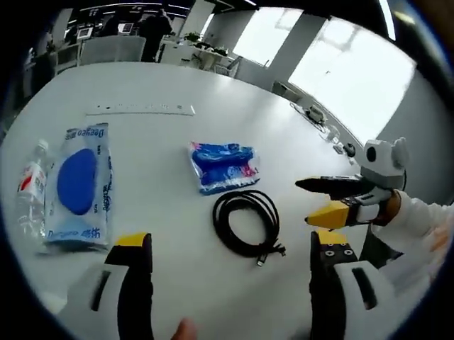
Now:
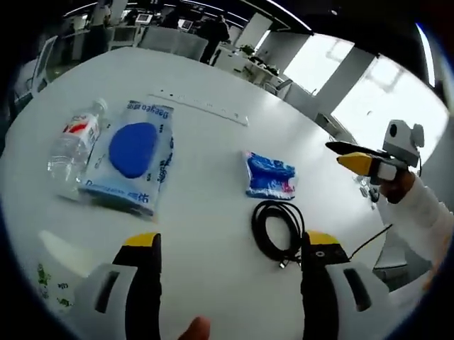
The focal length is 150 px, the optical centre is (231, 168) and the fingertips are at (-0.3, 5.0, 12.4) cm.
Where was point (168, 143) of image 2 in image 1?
[107, 164]
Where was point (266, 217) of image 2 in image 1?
[228, 212]
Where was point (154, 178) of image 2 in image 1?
[101, 207]
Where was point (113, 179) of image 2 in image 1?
[67, 221]
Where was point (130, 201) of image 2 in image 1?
[84, 241]
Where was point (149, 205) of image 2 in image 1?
[101, 240]
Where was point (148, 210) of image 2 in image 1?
[101, 245]
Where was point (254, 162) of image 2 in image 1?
[200, 155]
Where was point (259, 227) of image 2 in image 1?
[223, 226]
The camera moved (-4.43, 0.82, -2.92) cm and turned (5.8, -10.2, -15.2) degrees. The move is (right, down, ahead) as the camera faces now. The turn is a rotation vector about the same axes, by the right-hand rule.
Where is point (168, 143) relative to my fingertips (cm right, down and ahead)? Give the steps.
Match in image 1: (107, 164)
Lens distortion: too large to triangulate
Estimated depth ≈ 22.8 cm
Right of the camera ≈ -10.3 cm
Down from the camera ≈ -4.1 cm
Offset = (right, down, depth) - fingertips = (-10.3, -4.1, 22.8) - (-0.3, 5.0, 12.4) = (-10.0, -9.1, 10.4) cm
Between the fingers? no
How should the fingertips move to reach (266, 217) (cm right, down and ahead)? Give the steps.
Match in image 1: (228, 212)
Lens distortion: too large to triangulate
Estimated depth ≈ 22.8 cm
Right of the camera ≈ 5.6 cm
Down from the camera ≈ 7.9 cm
Offset = (right, down, depth) - fingertips = (5.6, 7.9, 22.8) - (-0.3, 5.0, 12.4) = (5.9, 2.9, 10.4) cm
Between the fingers? no
